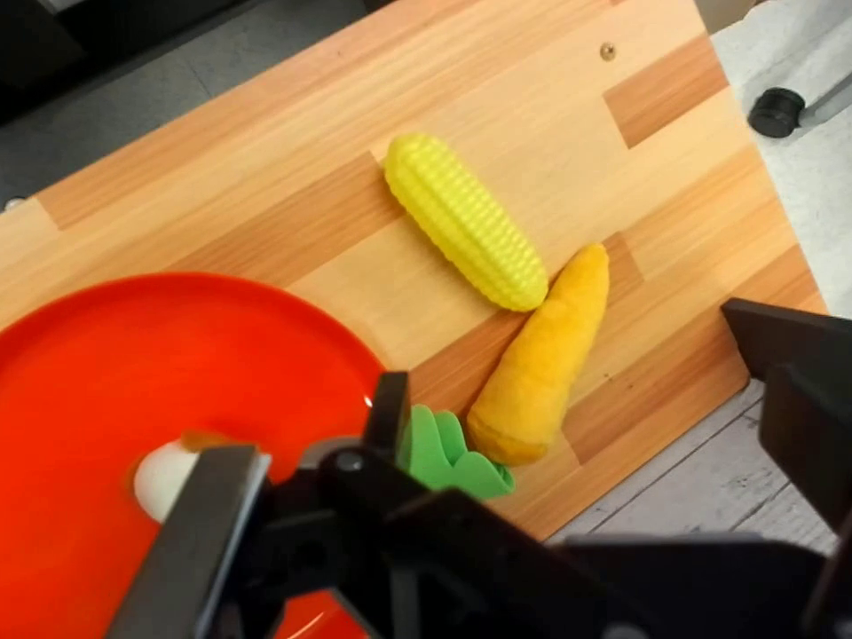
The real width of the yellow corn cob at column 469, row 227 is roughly 0.030 meters.
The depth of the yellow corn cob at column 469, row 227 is 0.259 meters.
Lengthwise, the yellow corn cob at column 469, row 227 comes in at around 0.090 meters.
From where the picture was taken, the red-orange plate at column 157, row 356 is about 0.261 meters away.
